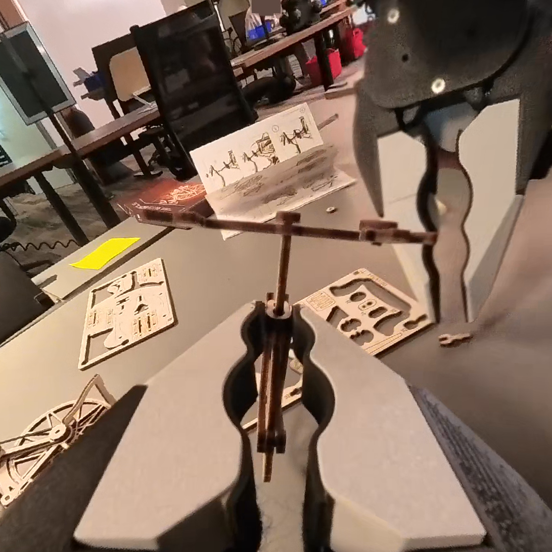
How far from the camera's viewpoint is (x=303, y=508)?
0.551 ft

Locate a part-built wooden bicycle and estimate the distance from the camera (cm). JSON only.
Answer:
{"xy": [25, 447], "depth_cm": 23.8}

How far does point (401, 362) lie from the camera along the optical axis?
0.225 meters

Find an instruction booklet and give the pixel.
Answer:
(272, 164)

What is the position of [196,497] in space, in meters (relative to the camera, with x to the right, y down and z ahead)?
(-0.013, 0.038, 0.064)

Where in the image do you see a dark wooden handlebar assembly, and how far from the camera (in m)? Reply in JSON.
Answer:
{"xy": [287, 227], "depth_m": 0.128}

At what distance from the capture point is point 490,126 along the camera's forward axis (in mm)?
201

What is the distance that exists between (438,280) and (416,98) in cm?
9.0

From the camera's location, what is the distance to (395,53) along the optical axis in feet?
0.729

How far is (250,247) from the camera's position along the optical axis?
433mm

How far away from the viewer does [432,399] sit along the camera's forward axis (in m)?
0.088

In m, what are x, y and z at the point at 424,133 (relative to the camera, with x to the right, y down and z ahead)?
(0.080, -0.072, 0.233)

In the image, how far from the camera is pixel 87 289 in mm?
497

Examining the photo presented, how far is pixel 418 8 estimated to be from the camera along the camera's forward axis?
0.708 ft
